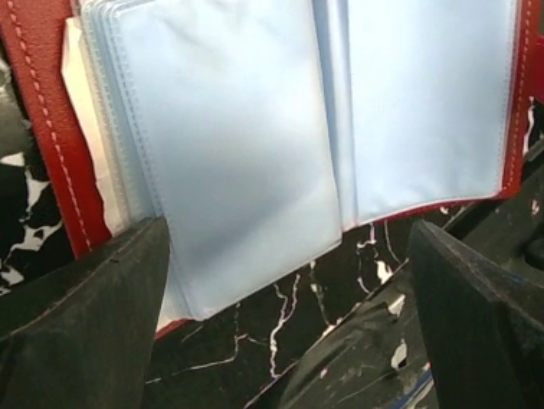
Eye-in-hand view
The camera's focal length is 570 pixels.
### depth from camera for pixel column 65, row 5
Approximately 120 millimetres

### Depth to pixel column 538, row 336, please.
Approximately 74 millimetres

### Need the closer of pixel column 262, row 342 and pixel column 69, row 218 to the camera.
Pixel column 69, row 218

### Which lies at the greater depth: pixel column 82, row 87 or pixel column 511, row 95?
Pixel column 511, row 95

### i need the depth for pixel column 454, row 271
Approximately 108 millimetres

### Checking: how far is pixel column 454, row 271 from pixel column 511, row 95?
Approximately 93 millimetres

